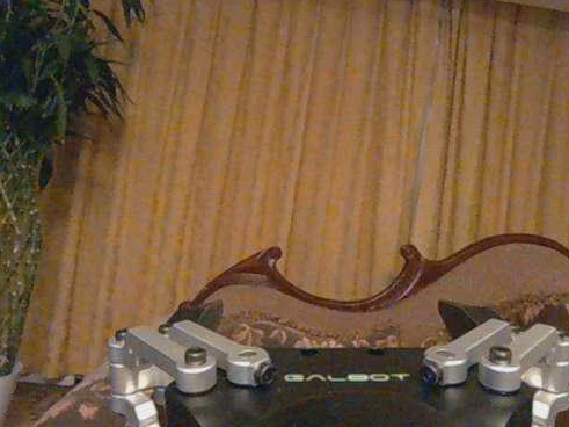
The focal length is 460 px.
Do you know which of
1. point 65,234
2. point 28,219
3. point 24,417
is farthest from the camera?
point 65,234

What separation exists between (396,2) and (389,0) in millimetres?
40

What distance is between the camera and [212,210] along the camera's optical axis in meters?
2.39

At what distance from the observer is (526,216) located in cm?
241.8

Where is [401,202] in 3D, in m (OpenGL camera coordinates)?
(0.615, 0.058, -2.375)

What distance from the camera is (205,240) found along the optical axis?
7.841 feet

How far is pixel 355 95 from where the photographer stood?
7.842 feet

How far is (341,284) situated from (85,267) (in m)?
1.31

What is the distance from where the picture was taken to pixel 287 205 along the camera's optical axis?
2.39m

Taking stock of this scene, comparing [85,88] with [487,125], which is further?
[487,125]

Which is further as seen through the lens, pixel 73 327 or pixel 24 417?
pixel 73 327

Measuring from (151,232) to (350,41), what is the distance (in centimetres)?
144.9

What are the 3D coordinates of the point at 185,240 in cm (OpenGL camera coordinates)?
(-50.6, -13.9, -238.9)

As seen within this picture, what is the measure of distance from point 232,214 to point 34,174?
0.93 metres

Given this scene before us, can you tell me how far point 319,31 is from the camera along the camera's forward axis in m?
2.39

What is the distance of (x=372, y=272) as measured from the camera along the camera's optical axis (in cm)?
238.8

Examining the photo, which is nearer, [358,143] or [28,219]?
[28,219]

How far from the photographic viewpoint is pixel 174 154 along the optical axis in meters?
2.38

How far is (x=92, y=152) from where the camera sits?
7.732ft

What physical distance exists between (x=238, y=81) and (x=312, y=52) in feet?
1.38

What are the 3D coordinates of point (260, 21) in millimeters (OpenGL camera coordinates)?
(-128, 1012, -2389)

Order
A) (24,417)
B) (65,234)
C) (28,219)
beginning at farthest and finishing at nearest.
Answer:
(65,234) → (24,417) → (28,219)

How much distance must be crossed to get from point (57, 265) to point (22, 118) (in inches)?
35.95
